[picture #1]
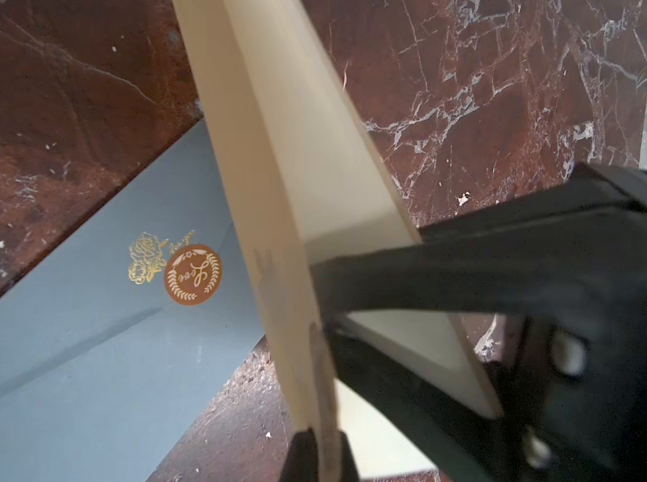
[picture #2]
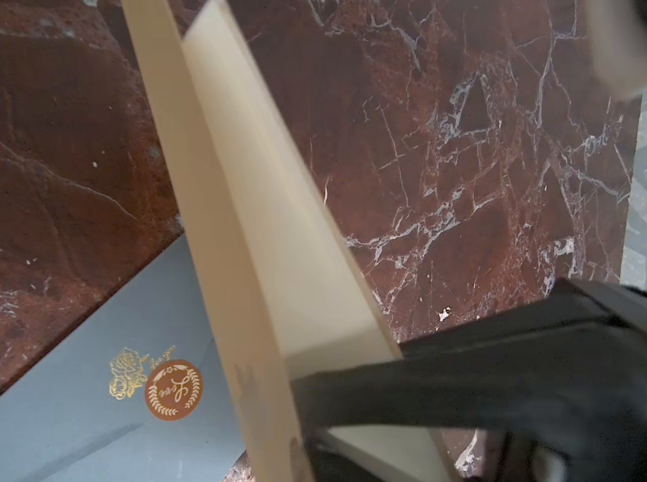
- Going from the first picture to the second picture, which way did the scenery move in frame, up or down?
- down
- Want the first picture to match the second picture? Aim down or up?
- up
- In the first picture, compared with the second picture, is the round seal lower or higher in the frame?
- higher
